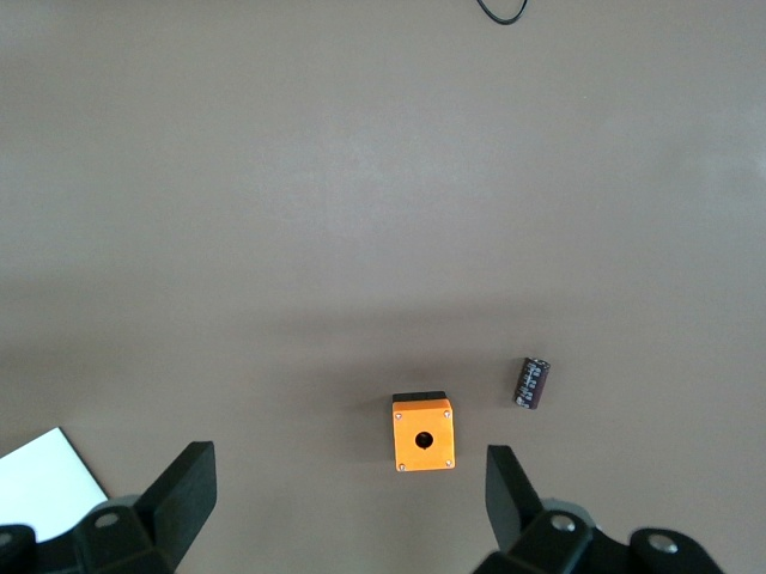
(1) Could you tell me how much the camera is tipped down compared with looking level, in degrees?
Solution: Approx. 83 deg.
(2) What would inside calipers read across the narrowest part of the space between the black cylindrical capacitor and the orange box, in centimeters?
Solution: Approx. 9 cm.
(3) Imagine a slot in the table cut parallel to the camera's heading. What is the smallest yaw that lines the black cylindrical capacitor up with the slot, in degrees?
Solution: Approx. 11 deg.
